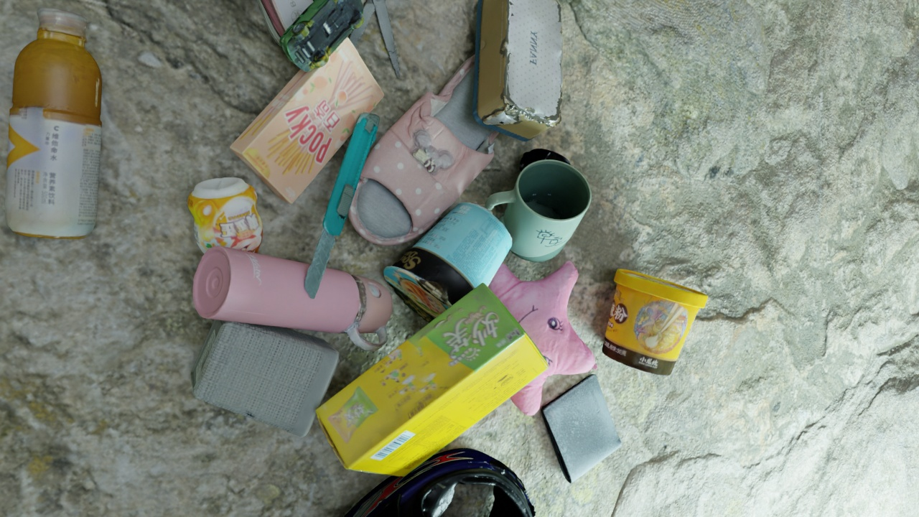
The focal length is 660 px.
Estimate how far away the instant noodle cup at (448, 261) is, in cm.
73.2
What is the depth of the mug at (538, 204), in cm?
75.9
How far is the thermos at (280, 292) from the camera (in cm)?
64.2
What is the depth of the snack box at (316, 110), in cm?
66.1
